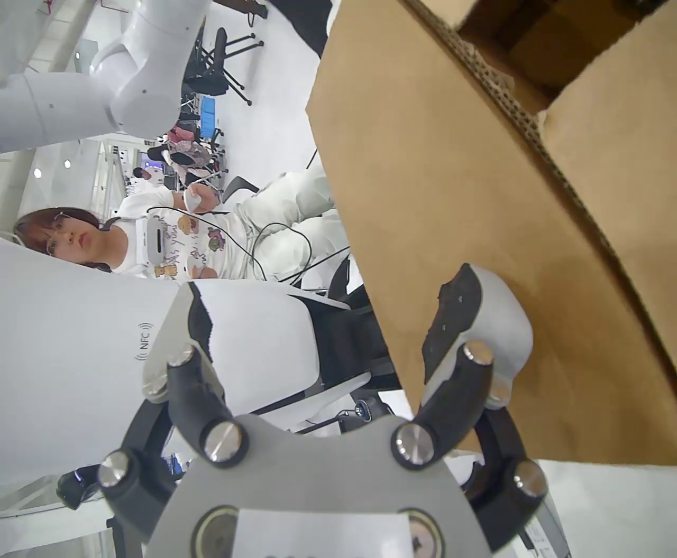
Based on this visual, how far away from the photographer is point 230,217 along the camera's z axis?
0.986 metres

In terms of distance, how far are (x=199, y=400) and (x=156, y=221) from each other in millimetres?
1077

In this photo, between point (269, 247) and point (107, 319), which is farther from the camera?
point (269, 247)

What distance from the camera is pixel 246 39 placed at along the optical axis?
2621mm

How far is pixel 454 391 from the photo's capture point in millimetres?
65

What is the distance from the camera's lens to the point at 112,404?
22.5 centimetres

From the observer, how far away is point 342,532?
0.042 m

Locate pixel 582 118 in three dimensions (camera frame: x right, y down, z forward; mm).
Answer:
(85, -51, 73)

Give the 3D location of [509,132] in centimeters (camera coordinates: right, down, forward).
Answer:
(7.5, -5.6, 9.6)

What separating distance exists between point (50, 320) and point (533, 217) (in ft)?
1.194

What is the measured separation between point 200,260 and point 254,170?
2.036 metres

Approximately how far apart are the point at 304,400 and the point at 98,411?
0.260m

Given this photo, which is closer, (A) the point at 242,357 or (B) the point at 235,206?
(A) the point at 242,357

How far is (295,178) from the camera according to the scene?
80.7cm

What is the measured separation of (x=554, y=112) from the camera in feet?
0.263

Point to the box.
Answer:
(475, 185)

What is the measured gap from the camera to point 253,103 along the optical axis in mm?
2609

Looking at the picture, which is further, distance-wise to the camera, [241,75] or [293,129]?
[241,75]
